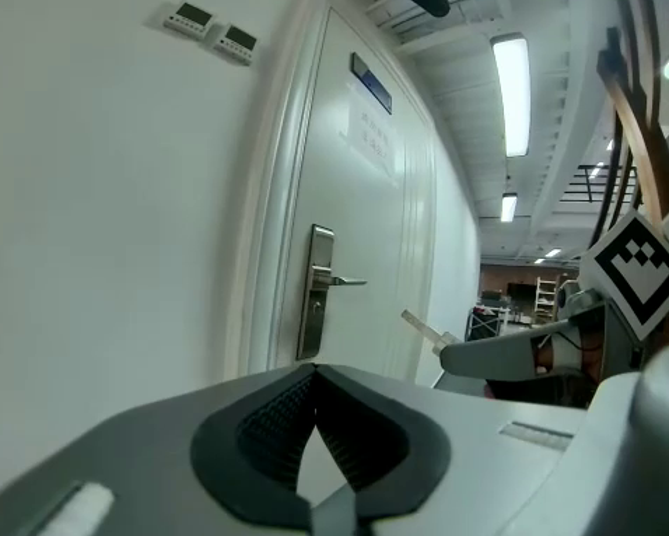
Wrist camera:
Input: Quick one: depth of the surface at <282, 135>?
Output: 38.7 cm
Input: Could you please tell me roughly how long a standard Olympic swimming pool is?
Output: An Olympic swimming pool is 50 metres long.
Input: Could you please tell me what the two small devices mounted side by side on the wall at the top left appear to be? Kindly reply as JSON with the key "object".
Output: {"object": "white wall-mounted control panels with dark screens"}
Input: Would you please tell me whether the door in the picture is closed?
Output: Yes, the door is closed.
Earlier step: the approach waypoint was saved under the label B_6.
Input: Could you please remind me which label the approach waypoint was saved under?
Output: B_6
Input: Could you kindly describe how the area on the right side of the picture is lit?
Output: It is lit by bright white rectangular lights on the ceiling.
